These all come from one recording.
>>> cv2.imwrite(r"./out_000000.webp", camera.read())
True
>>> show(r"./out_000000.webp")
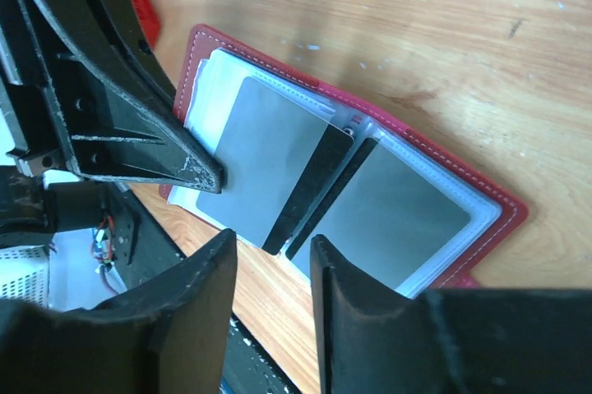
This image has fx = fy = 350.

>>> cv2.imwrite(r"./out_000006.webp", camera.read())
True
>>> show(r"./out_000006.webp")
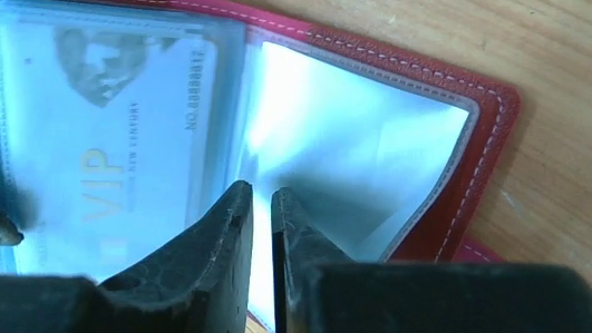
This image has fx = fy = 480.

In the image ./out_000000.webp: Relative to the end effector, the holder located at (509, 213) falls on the right.
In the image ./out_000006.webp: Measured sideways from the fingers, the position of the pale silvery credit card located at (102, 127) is 4.4 centimetres left.
